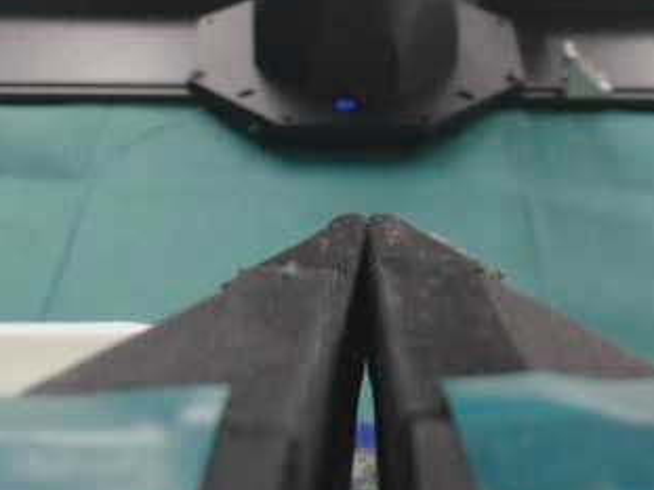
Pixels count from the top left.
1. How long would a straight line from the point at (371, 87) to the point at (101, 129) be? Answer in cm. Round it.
approx. 16 cm
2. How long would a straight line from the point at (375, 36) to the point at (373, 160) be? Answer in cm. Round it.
approx. 7 cm
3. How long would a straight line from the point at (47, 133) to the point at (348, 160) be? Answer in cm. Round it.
approx. 18 cm
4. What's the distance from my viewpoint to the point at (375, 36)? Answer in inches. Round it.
approx. 30 in
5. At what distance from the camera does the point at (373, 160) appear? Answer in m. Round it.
approx. 0.77 m
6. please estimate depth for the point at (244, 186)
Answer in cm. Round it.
approx. 75 cm
